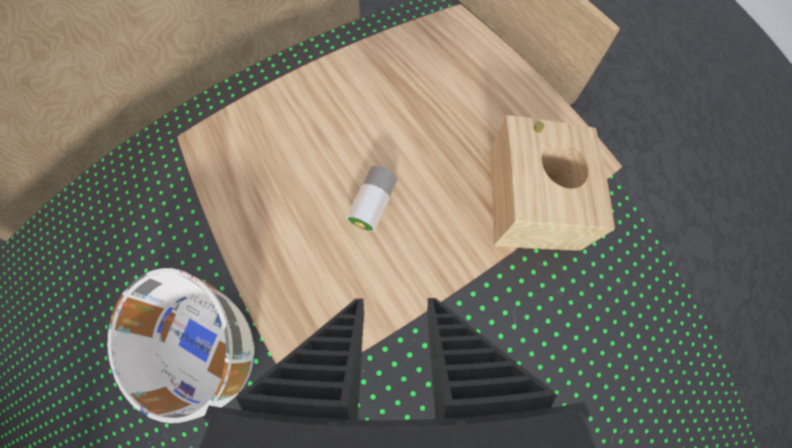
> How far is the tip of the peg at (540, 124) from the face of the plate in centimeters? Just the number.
0.6
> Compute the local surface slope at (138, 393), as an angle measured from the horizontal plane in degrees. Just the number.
89
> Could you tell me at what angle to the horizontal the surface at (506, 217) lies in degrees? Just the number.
90
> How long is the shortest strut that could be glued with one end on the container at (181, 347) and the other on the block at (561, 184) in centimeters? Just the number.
21.1
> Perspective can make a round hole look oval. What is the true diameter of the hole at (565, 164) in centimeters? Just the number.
4.3
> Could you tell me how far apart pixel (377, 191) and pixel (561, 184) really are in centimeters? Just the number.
17.0
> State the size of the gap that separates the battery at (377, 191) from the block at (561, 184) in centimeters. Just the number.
8.6
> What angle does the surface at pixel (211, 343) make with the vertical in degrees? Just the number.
90
